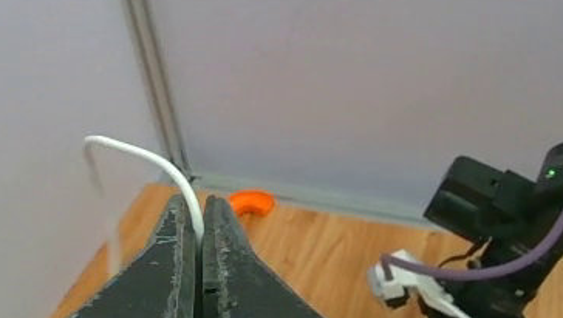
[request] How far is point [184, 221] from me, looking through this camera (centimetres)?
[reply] approximately 12.3 centimetres
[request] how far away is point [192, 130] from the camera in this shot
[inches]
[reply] approximately 42.8 inches
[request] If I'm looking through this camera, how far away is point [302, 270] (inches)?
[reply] approximately 35.5 inches
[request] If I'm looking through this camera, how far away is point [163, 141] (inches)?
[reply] approximately 43.3 inches
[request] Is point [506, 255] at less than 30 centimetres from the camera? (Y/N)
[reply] N
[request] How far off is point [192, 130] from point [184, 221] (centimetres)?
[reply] approximately 97.4 centimetres
